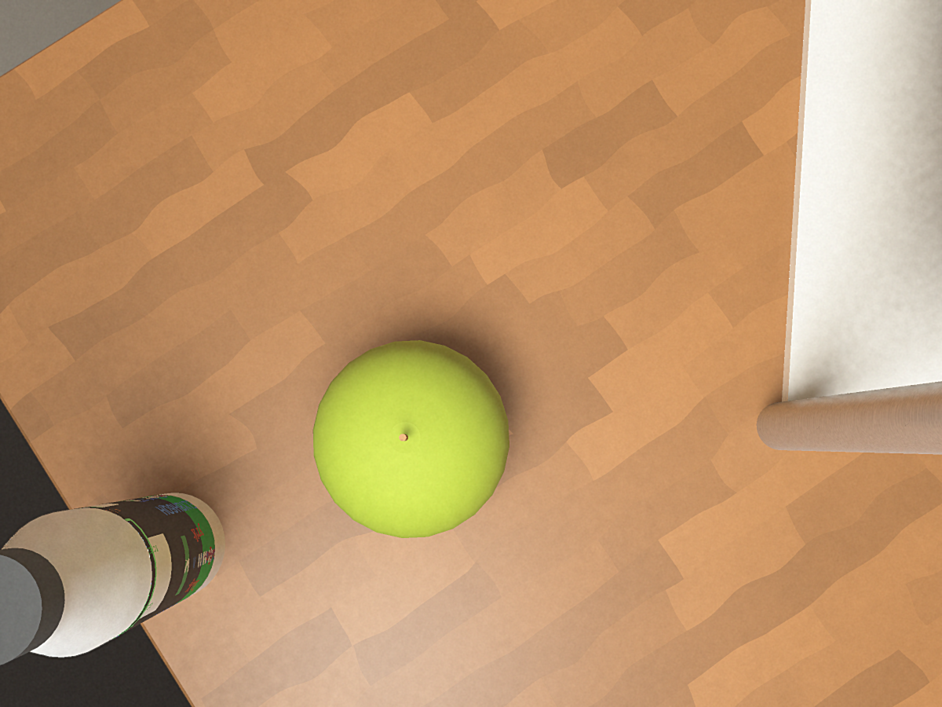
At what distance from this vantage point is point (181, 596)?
33.2cm

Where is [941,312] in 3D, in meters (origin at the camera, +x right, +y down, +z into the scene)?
(0.208, -0.018, 0.374)

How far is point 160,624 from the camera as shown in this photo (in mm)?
368

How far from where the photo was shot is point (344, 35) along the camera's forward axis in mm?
395

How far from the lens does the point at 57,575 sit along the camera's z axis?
241mm

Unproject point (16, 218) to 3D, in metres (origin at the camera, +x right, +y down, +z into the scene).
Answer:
(-0.207, -0.061, 0.387)

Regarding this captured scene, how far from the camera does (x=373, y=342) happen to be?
1.248 ft

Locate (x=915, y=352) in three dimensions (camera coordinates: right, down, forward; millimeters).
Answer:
(195, -1, 372)

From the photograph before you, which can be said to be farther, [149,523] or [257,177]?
[257,177]

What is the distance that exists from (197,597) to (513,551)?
139 mm

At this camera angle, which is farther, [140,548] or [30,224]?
[30,224]

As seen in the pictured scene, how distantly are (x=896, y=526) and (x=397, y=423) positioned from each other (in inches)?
9.00

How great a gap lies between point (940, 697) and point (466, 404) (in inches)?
9.69

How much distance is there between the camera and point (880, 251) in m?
0.38

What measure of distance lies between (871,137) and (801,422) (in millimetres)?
146

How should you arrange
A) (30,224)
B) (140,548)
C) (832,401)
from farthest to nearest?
1. (30,224)
2. (832,401)
3. (140,548)

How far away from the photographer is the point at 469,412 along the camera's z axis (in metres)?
0.31

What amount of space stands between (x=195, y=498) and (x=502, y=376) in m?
0.14

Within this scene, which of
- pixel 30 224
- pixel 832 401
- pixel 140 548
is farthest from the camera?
pixel 30 224

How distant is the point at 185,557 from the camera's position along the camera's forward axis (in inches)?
12.60

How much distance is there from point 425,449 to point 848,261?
0.21m

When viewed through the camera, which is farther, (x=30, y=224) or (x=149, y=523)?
(x=30, y=224)

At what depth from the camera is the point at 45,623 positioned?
0.23 m
